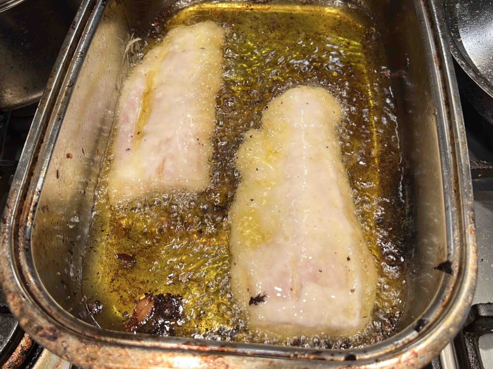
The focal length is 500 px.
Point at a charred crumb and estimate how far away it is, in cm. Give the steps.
Position in the image: (157, 314)
Edge pixels: (126, 326), (182, 305)
Size in pixels = √((182 - 126)² + (326 - 305)²) = 60 px
Actual size ≈ 3.7 cm
Distance = focal length × actual size / size in pixels = 500 × 3.7 / 60 = 30.8 cm
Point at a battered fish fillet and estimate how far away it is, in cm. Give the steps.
Position in the image: (299, 224)
Edge pixels: (289, 90), (308, 334)
Size in pixels = √((308 - 289)² + (334 - 90)²) = 245 px
Actual size ≈ 15.9 cm
Distance = focal length × actual size / size in pixels = 500 × 15.9 / 245 = 32.4 cm
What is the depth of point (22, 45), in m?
0.367
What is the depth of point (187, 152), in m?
0.358
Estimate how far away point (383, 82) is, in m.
0.403
